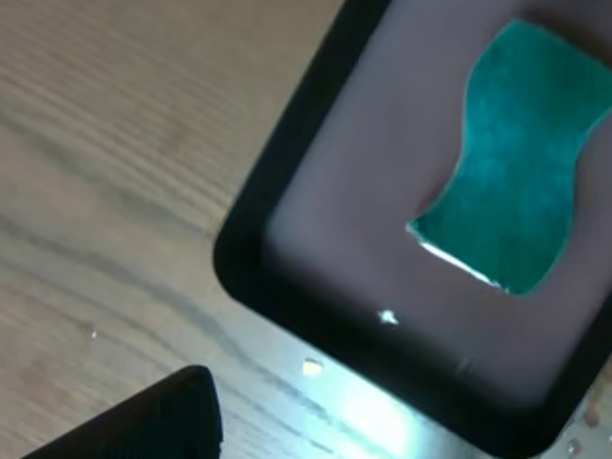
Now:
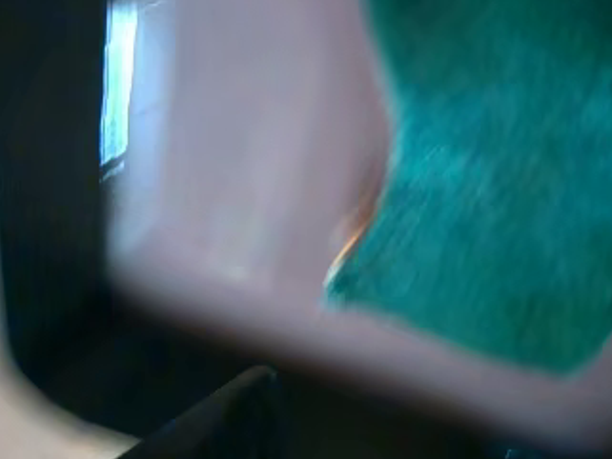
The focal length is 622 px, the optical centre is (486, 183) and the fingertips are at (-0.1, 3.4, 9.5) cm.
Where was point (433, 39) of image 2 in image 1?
[492, 107]
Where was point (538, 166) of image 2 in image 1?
[525, 170]
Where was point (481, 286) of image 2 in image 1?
[487, 228]
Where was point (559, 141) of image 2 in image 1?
[535, 161]
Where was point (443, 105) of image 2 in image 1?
[488, 138]
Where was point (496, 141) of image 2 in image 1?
[508, 155]
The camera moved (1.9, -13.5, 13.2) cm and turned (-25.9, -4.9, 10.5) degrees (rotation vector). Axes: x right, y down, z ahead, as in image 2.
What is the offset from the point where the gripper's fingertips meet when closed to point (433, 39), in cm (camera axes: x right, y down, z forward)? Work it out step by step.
Match in image 1: (492, 107)
Lens distortion: small
Without the rotation = (492, 107) rotated by (25.9, 4.9, -10.5) degrees = (506, -223)
Shift in y = -223 - 39 = -262 px
Pixels from centre = -223 - 183 = -406 px
Depth = (focal length * move down - pixels from centre * move ahead) / shift = (622 * (-13.5) - (-406) * 13.2) / (-262) = (-8397 - (-5359.2)) / (-262) = -3037.8 / (-262) = 11.6 cm
Right of the camera = (x - centre x) * depth / focal length = (433 - 486) * 11.6 / 622 = -1.0 cm
Down from the camera = (y - centre y) * depth / focal length = (39 - 183) * 11.6 / 622 = -2.7 cm
Offset = (right, down, depth) - fingertips = (-1.0, -2.7, 11.6) - (-0.1, 3.4, 9.5) = (-0.9, -6.1, 2.1) cm
If I closed now, would that point be between the fingertips? no
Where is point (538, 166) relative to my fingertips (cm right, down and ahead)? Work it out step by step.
Match in image 1: (525, 170)
Lens distortion: small
Without the rotation = (525, 170) rotated by (25.9, 4.9, -10.5) degrees = (556, -149)
Shift in y = -149 - 166 = -315 px
Pixels from centre = -149 - 183 = -332 px
Depth = (focal length * move down - pixels from centre * move ahead) / shift = (622 * (-13.5) - (-332) * 13.2) / (-315) = (-8397 - (-4382.4)) / (-315) = -4014.6 / (-315) = 12.7 cm
Right of the camera = (x - centre x) * depth / focal length = (538 - 486) * 12.7 / 622 = 1.1 cm
Down from the camera = (y - centre y) * depth / focal length = (166 - 183) * 12.7 / 622 = -0.3 cm
Offset = (right, down, depth) - fingertips = (1.1, -0.3, 12.7) - (-0.1, 3.4, 9.5) = (1.2, -3.7, 3.2) cm
If I closed now, would that point be between the fingertips? no
